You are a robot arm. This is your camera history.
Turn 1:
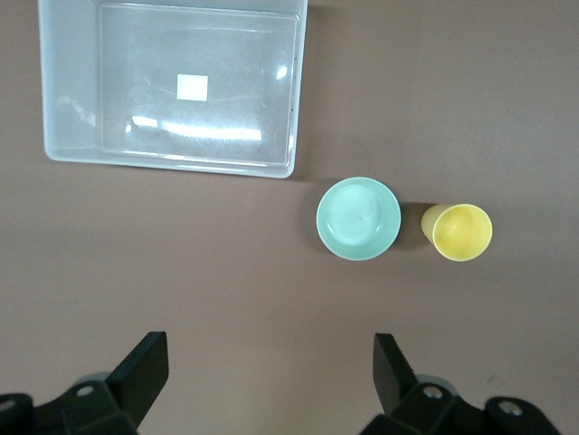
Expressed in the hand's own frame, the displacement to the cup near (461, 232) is 25.7 cm right, 1.6 cm up and 34.8 cm forward.
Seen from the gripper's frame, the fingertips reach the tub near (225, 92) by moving 8.9 cm left, 22.2 cm up and 37.5 cm forward.
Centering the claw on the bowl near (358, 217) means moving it 11.2 cm right and 3.4 cm up.
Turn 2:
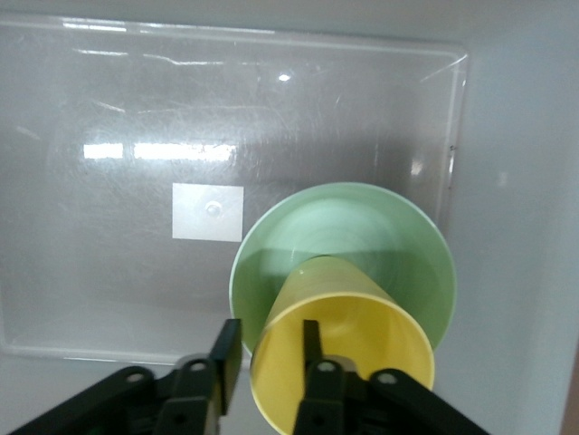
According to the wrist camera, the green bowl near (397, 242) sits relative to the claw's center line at 4.3 cm up.
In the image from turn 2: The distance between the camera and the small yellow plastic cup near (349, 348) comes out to 21.7 cm.
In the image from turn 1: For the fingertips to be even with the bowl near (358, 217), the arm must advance 38.3 cm.
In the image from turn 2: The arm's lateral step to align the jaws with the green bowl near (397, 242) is 7.7 cm right.
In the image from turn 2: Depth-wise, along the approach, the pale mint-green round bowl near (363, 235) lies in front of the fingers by 6.8 cm.
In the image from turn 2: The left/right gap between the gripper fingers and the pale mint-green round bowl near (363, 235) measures 5.6 cm right.
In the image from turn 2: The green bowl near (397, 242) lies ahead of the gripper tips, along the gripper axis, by 6.1 cm.
